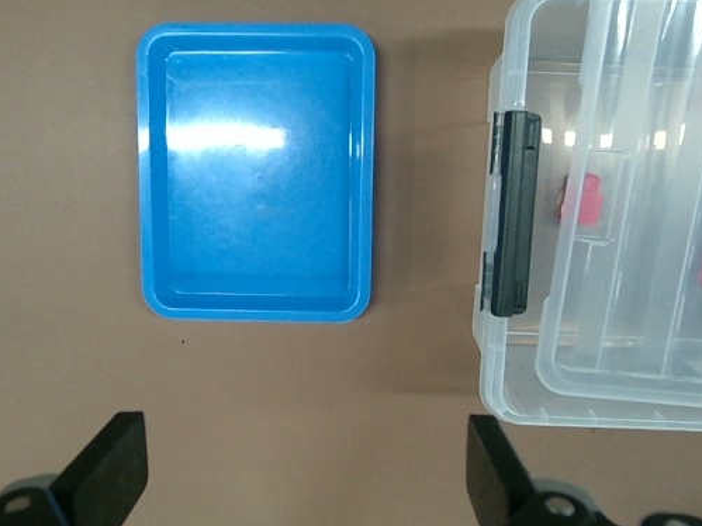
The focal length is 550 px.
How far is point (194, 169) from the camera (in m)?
0.639
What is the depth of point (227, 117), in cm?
63.0
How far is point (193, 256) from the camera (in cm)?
65.3
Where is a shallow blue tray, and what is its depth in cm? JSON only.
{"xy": [256, 111], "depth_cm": 62.9}
